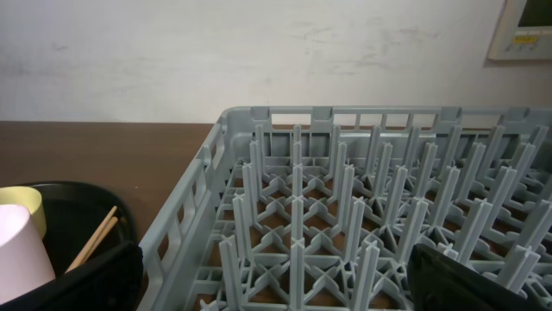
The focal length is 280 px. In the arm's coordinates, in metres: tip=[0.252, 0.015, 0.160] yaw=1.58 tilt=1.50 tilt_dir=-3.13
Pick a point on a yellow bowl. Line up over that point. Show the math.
Yellow bowl: pixel (21, 195)
Spot straight below the gripper: below the picture
Gap right in the picture ≈ -0.310 m
Gap up in the picture ≈ 0.203 m
Picture right, in the arm's axes = (cos(yaw), sin(yaw)) = (cos(1.58), sin(1.58)) = (-0.009, 1.000)
Picture up, in the arm's axes = (-sin(yaw), cos(yaw)) = (-1.000, -0.009)
Move = gap right * picture right + gap up * picture up = -0.310 * (-0.009, 1.000) + 0.203 * (-1.000, -0.009) = (-0.200, -0.312) m
Goal = tip + move = (0.252, 0.015) + (-0.200, -0.312) = (0.052, -0.297) m
Distance to move = sqrt((-0.200)^2 + (-0.312)^2) = 0.371 m
Lined up already (within 0.02 m)? 0.371 >= 0.02, so no
